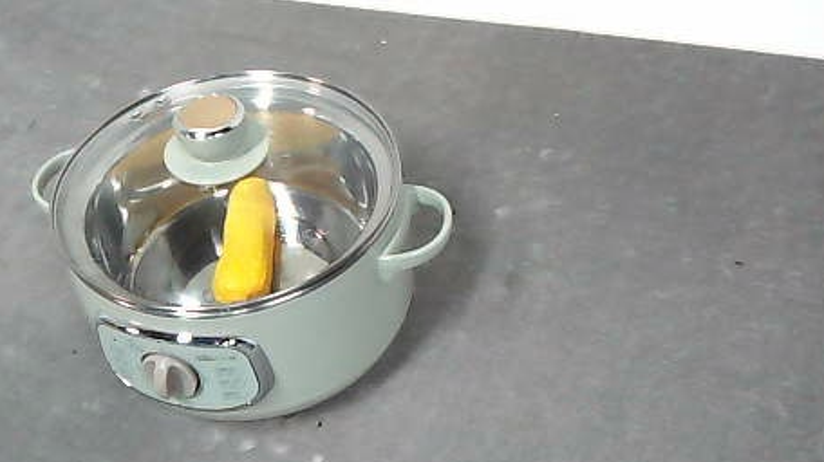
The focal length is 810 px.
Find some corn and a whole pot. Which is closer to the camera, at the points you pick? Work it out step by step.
Corn: at (248, 239), depth: about 59.4 cm
Whole pot: at (239, 327), depth: about 49.4 cm
Comparison: 49.4 < 59.4
Closer to the camera: whole pot
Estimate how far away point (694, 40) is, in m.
0.792
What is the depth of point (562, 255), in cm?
65.3
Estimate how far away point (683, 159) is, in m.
0.699
